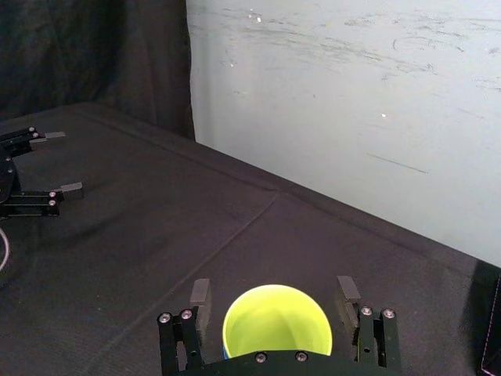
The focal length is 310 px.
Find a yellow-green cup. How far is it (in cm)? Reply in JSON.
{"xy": [272, 317], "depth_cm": 21.2}
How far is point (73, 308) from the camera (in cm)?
29.1
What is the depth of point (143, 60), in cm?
77.4
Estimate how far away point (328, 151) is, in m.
0.715
